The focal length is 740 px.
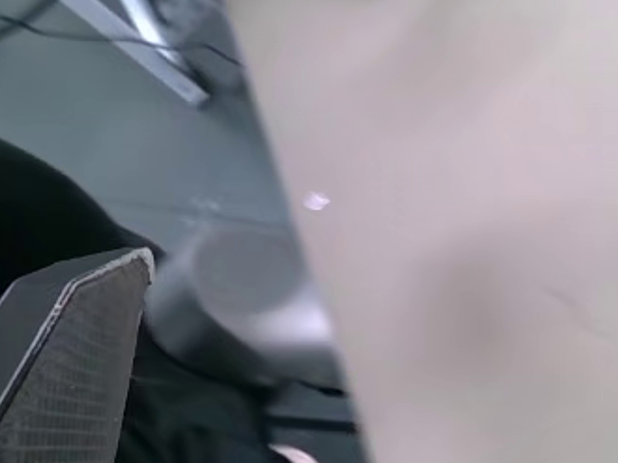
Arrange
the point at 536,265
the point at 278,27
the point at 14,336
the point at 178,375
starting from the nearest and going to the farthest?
the point at 14,336 < the point at 536,265 < the point at 278,27 < the point at 178,375

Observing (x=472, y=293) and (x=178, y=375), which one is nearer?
(x=472, y=293)

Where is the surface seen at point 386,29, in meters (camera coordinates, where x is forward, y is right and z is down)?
(0.216, 0.023, -0.060)

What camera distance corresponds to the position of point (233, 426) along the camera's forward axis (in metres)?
0.33

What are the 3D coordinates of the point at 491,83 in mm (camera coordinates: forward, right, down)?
(184, 46, -38)

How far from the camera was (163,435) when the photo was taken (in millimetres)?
299

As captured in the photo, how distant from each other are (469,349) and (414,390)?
1.6cm

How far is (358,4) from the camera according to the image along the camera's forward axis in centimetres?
22.8

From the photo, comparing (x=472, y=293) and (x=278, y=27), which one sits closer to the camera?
(x=472, y=293)

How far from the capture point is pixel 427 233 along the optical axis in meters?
0.18

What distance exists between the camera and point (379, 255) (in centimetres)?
18.6

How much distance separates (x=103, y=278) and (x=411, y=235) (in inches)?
4.20

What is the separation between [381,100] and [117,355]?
0.13m

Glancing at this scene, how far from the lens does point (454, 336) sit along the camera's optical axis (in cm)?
16.3

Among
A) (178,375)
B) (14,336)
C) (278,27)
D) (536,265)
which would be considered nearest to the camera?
(14,336)

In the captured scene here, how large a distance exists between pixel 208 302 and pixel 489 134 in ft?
0.73

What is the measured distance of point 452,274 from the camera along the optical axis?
170 mm

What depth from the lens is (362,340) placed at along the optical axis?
7.07 inches

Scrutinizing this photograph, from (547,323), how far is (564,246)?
0.68 inches

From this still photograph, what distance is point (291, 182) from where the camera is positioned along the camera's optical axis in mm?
218

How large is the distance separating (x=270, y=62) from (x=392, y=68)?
53 millimetres

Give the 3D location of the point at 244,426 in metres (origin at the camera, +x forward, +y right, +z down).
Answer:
(0.337, -0.030, 0.089)

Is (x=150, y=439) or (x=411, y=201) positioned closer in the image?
(x=411, y=201)
